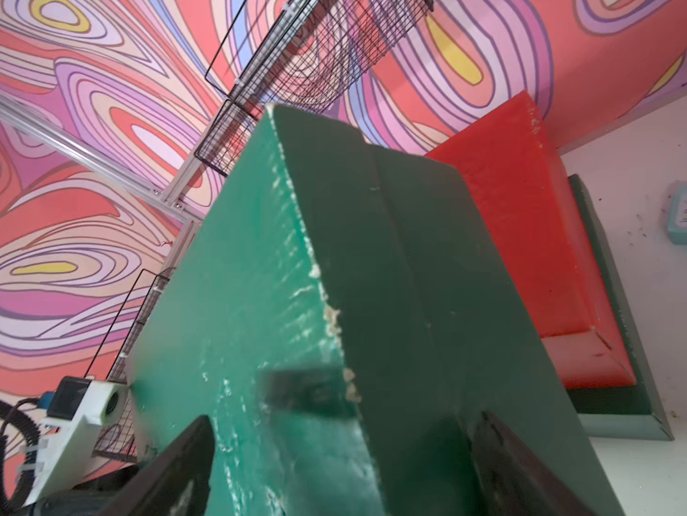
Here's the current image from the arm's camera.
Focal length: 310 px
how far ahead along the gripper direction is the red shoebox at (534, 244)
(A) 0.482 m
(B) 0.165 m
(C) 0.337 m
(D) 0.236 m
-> B
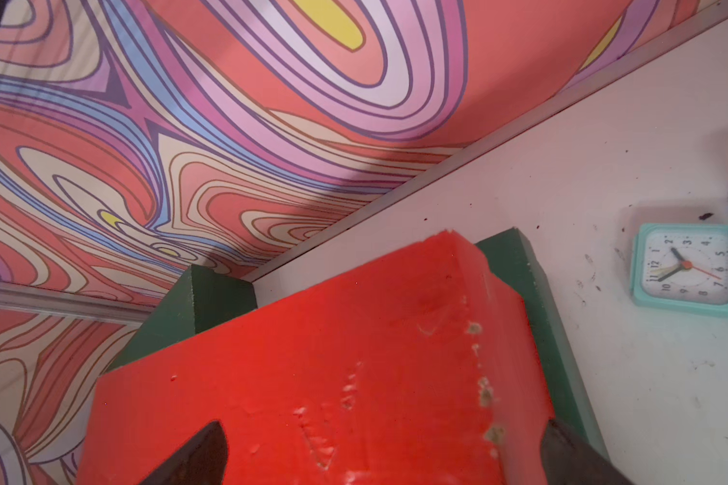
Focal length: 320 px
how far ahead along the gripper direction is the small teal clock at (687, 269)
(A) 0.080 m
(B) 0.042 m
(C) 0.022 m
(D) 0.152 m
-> D
